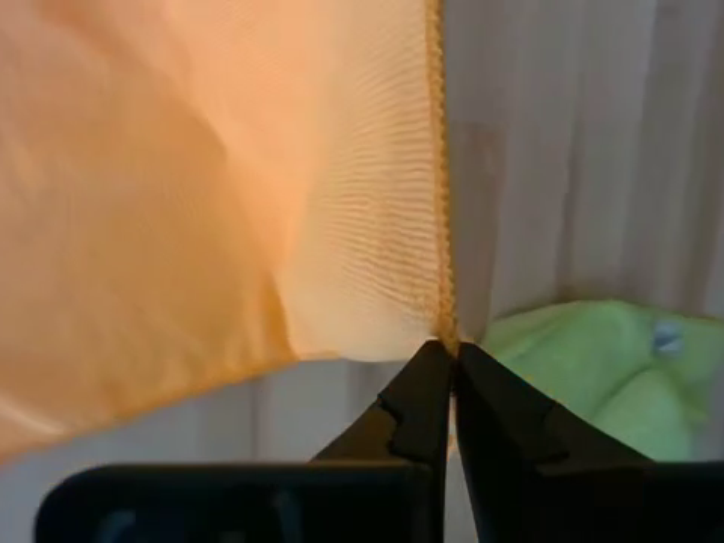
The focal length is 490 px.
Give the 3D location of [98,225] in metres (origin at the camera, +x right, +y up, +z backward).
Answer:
(-0.129, 0.023, -0.252)

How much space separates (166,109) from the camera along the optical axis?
0.812 feet

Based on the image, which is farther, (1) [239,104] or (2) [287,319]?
(2) [287,319]

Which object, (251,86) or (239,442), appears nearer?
(251,86)

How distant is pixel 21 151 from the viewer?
241 mm

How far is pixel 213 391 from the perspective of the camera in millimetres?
281

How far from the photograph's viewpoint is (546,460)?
0.056m

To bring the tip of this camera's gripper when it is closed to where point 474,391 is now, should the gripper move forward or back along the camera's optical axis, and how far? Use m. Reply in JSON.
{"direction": "back", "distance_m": 0.028}

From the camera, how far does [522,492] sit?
0.192ft

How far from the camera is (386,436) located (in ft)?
0.210

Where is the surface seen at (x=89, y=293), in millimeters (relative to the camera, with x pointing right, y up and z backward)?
(-136, -11, -258)

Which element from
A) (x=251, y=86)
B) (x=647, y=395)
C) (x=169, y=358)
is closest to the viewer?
(x=251, y=86)

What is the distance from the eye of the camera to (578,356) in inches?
11.45

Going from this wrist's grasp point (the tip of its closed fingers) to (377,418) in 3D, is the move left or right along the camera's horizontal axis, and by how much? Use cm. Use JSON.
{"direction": "left", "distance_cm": 1.8}

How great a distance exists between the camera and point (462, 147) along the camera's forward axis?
0.910 feet

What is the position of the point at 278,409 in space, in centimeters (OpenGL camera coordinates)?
(-4.8, -8.1, -29.0)

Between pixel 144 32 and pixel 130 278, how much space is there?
0.118 m

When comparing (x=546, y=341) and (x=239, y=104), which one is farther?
(x=546, y=341)

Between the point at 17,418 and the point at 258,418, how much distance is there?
0.119 metres

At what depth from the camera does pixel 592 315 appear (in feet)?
0.952

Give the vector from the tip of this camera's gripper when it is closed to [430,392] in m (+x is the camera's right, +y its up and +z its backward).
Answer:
(-0.009, 0.001, 0.031)

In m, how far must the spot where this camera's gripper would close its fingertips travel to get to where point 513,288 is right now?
0.206

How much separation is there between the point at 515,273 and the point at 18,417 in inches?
11.09

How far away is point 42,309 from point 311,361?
13.7 cm

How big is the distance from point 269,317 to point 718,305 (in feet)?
1.030

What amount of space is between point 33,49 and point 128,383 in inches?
6.54

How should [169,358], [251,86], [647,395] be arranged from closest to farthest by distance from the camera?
[251,86] < [169,358] < [647,395]
